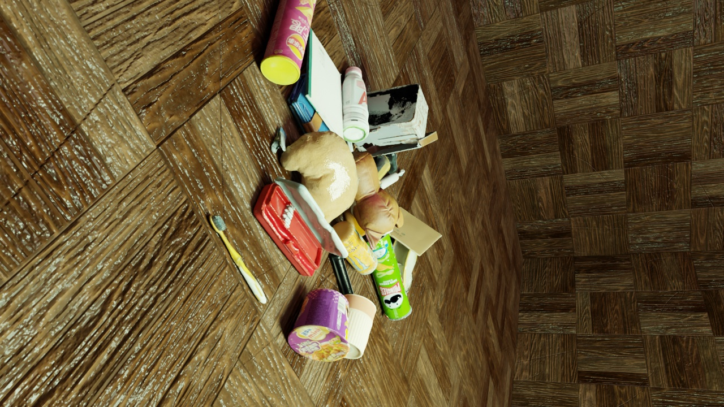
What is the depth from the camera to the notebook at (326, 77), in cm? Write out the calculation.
Edge pixels: (311, 30), (341, 136)
True size parallel to the image plane ~ 23.2 cm
Size in the image = sqrt((341 - 311)**2 + (136 - 30)**2) = 110 px
Focal length ~ 520 px
Distance from the camera = focal length * true size / size in the image = 520 * 23.2 / 110 = 109.7 cm
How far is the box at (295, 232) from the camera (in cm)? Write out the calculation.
Edge pixels: (264, 186), (320, 265)
True size parallel to the image plane ~ 17.3 cm
Size in the image = sqrt((320 - 264)**2 + (265 - 186)**2) = 97 px
Distance from the camera = focal length * true size / size in the image = 520 * 17.3 / 97 = 92.7 cm
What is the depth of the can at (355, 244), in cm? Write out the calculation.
Edge pixels: (337, 223), (372, 272)
True size parallel to the image plane ~ 13.4 cm
Size in the image = sqrt((372 - 337)**2 + (272 - 223)**2) = 60 px
Distance from the camera = focal length * true size / size in the image = 520 * 13.4 / 60 = 116.1 cm
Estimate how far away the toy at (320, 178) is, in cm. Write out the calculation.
Edge pixels: (300, 136), (354, 202)
True size parallel to the image plane ~ 16.4 cm
Size in the image = sqrt((354 - 300)**2 + (202 - 136)**2) = 85 px
Distance from the camera = focal length * true size / size in the image = 520 * 16.4 / 85 = 100.3 cm
